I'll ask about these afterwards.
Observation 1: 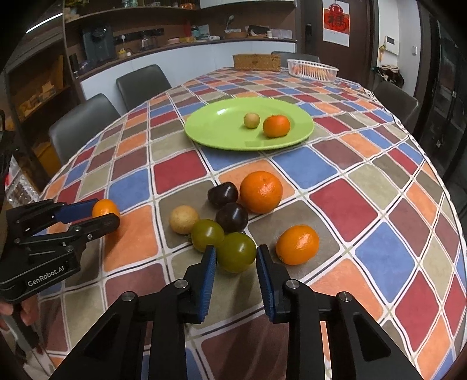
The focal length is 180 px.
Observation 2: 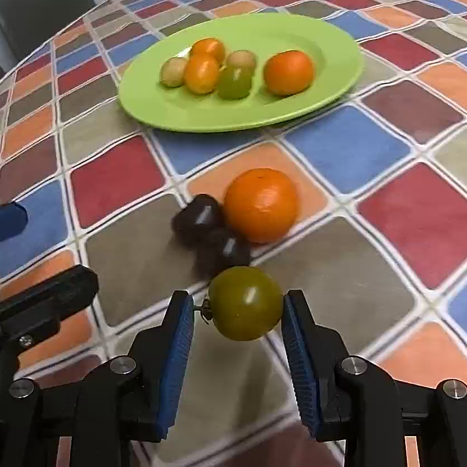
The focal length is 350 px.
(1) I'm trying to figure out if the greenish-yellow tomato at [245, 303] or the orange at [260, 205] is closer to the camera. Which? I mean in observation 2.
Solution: greenish-yellow tomato
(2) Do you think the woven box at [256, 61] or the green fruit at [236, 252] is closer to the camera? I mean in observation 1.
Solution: green fruit
